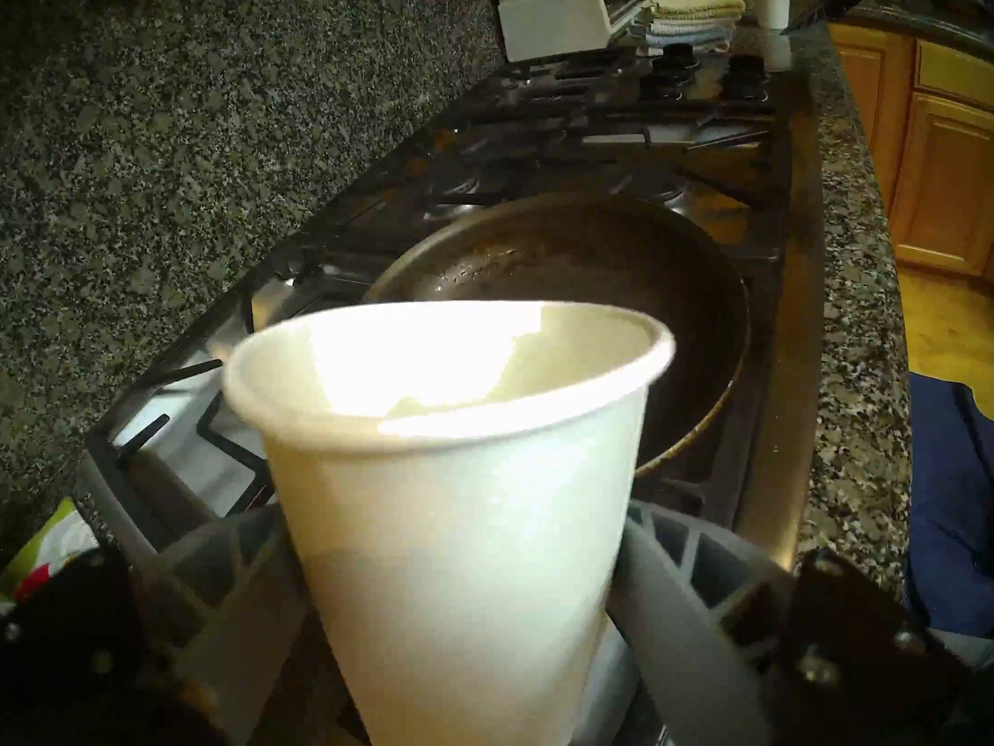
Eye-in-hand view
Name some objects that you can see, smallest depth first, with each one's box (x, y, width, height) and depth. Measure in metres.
black frying pan: [365, 193, 383, 282]; 0.248 m
folded towel: [644, 16, 95, 20]; 0.600 m
folded towel: [616, 27, 117, 26]; 0.605 m

